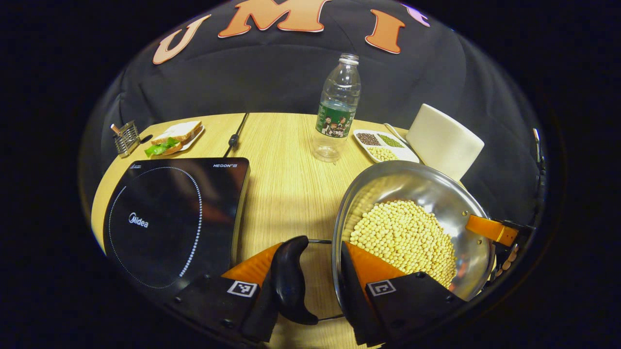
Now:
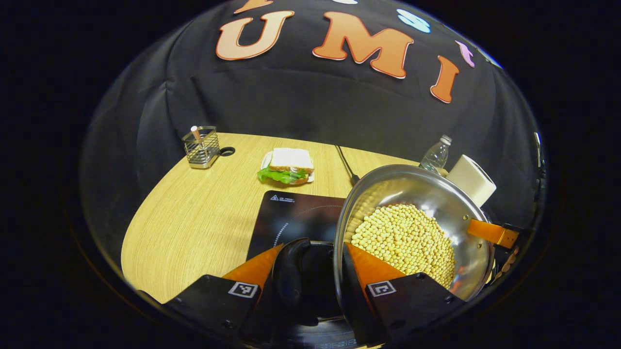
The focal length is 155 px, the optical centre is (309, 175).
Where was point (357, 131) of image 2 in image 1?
[273, 95]
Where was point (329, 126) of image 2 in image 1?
[242, 96]
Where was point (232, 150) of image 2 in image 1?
[151, 137]
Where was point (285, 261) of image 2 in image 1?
on the gripper
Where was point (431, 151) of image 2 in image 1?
[333, 82]
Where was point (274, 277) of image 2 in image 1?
on the gripper
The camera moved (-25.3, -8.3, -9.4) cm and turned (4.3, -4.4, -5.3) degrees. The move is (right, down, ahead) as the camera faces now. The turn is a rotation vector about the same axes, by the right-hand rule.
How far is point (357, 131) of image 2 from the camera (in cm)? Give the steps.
Match in image 1: (273, 95)
Lens distortion: too large to triangulate
Depth: about 57.8 cm
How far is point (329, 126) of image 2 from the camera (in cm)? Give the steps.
Match in image 1: (242, 96)
Lens distortion: too large to triangulate
Depth: about 57.8 cm
